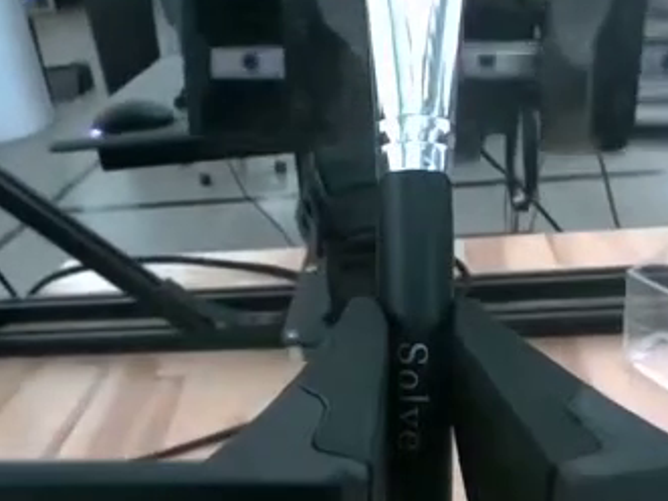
From the camera, how far is the fan brush near (400, 108)? Give it in cm. -> 10 centimetres.
From the camera, how far is the spot at (638, 188)? Give it in cm. -> 271 centimetres.
From the camera, how far is the spot at (267, 188)? Give it in cm. -> 308 centimetres.
From the camera, how far is the spot at (271, 102)? Give it in cm. -> 23 centimetres.
From the camera, how far is the spot at (41, 106)? Give it in cm. -> 414 centimetres.
